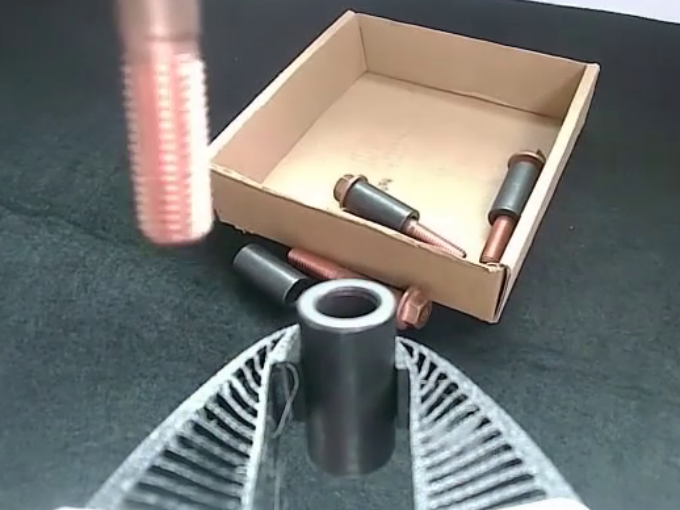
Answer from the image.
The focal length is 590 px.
**Ranking the spot at pixel (50, 218) and the spot at pixel (328, 402) by distance from the camera, which comes out farther?**
The farther one is the spot at pixel (50, 218).

**what is distance of the spot at pixel (398, 416) to the camera**
0.125 meters or so.

**I need the actual distance from the spot at pixel (116, 381) to the spot at pixel (46, 504), not the on-screen one.**
My estimate is 0.052 meters.

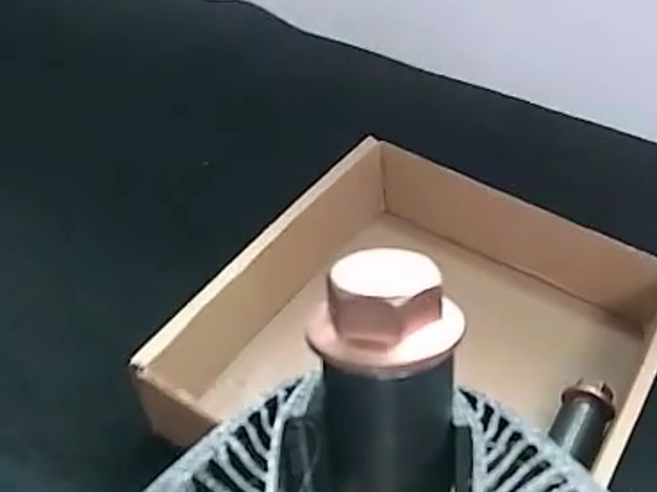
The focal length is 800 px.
**Ranking the spot at pixel (254, 257) and the spot at pixel (170, 173) by distance from the camera, which comes out farther?**
The farther one is the spot at pixel (170, 173).

**what is distance of the spot at pixel (281, 106) to the camera**
0.465 meters or so.

**I need the actual distance from the spot at pixel (611, 268) to the spot at pixel (191, 57), not the on-screen one.**
My estimate is 0.288 meters.

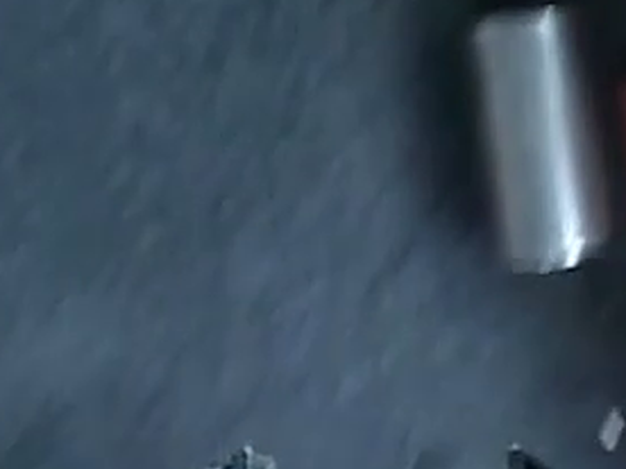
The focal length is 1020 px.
**what is distance of the spot at pixel (466, 268) to the camera**
0.166 meters or so.

**I need the actual distance from the spot at pixel (198, 377) to the spot at pixel (237, 98), not the on-screen one.**
My estimate is 0.046 meters.

